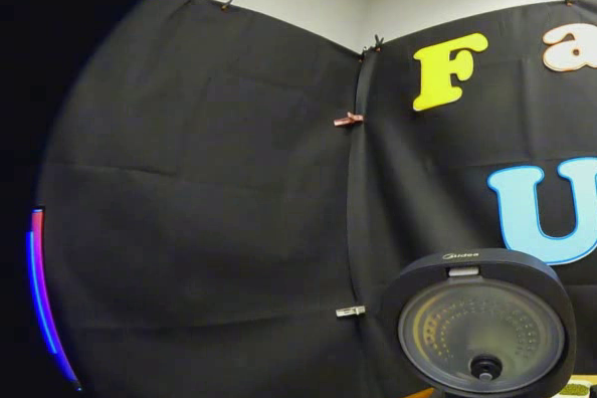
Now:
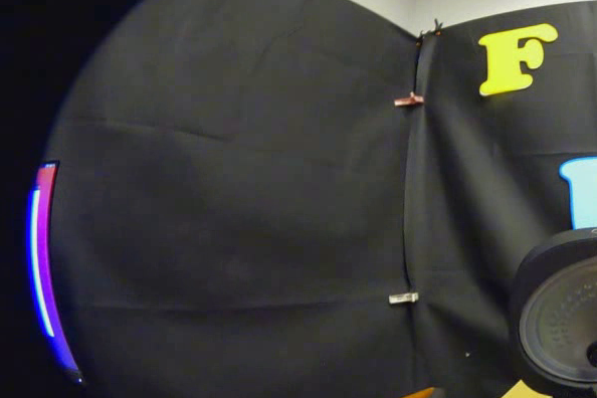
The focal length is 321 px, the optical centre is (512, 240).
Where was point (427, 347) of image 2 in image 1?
[377, 356]
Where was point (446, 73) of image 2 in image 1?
[384, 90]
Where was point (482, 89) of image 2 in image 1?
[415, 105]
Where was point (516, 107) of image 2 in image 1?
[447, 120]
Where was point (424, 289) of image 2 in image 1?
[370, 302]
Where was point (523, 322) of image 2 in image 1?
[402, 339]
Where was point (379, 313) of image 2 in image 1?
[328, 325]
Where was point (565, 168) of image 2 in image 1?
[493, 179]
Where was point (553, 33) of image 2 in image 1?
[483, 42]
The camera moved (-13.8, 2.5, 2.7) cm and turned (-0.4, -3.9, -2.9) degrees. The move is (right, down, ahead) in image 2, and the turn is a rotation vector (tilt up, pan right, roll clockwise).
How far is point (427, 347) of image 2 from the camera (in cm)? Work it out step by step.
In image 1: (377, 356)
Lens distortion: too large to triangulate
Estimated depth ≈ 99.3 cm
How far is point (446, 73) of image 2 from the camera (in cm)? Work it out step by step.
In image 1: (384, 90)
Lens distortion: too large to triangulate
Estimated depth ≈ 101.2 cm
